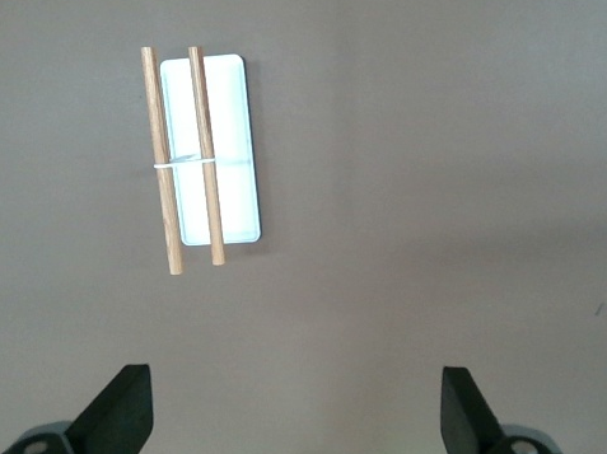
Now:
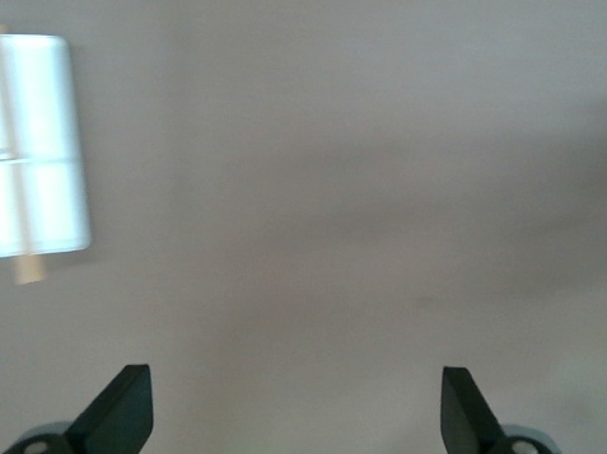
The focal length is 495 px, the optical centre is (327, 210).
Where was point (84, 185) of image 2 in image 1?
[261, 182]
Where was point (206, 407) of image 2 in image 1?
[363, 398]
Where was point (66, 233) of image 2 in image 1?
[246, 225]
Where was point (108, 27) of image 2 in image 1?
[284, 42]
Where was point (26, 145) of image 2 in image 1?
[217, 148]
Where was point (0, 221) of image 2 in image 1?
[196, 214]
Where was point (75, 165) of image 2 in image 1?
[255, 166]
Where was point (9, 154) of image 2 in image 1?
[206, 154]
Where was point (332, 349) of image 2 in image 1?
[492, 354]
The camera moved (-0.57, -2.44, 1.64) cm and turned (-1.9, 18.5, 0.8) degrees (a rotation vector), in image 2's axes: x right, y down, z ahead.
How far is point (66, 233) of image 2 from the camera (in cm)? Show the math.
In image 1: (246, 225)
Lens distortion: small
Corrected for the turn = (246, 225) rotated by (1.9, -18.5, -0.8) degrees = (66, 212)
Shift in y = 212 − 233 = -21 px
Pixels from centre = 212 − 210 = 2 px
Depth = (focal length × move down − pixels from centre × move ahead) ÷ shift = (495 × (-2.44) − 2 × 1.64) ÷ (-21) = (-1207.8 − 3.28) ÷ (-21) = -1211.08 ÷ (-21) = 57.7 cm
